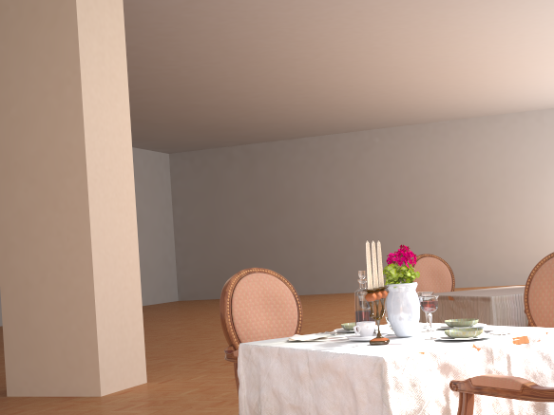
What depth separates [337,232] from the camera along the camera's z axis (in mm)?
21124

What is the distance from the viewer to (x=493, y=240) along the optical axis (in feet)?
64.4

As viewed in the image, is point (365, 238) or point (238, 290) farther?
point (365, 238)

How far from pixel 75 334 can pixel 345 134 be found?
50.0ft

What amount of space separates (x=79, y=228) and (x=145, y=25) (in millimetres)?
4918

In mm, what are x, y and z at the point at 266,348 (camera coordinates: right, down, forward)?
(-34, 467, 2758)

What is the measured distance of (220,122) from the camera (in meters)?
18.4

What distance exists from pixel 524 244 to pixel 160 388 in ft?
47.2

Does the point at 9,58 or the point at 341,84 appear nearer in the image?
the point at 9,58

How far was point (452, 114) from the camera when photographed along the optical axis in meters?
19.2

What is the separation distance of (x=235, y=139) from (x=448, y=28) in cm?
992

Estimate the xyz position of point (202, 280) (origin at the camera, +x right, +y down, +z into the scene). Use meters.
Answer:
(-1.98, 1.96, 22.56)

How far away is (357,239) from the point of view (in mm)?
20919

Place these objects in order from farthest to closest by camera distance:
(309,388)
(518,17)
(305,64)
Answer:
(305,64) > (518,17) > (309,388)

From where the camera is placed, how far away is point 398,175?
20568 mm

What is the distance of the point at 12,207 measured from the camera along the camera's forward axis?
677 centimetres

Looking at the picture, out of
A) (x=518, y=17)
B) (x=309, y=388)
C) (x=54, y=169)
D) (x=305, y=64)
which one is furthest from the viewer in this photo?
(x=305, y=64)

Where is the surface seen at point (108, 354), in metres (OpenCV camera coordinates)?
(-1.31, 1.15, 6.54)

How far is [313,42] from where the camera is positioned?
39.7 ft

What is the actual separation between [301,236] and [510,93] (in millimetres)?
6778

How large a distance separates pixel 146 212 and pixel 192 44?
10.5 metres

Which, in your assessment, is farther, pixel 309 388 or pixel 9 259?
pixel 9 259

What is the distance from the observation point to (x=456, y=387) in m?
2.24
